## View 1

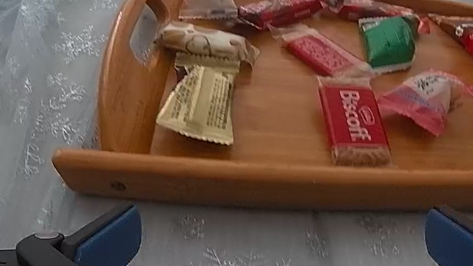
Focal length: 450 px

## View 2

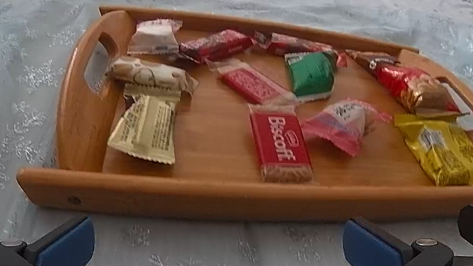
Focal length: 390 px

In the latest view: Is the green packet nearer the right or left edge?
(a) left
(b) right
b
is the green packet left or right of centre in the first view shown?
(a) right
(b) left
a
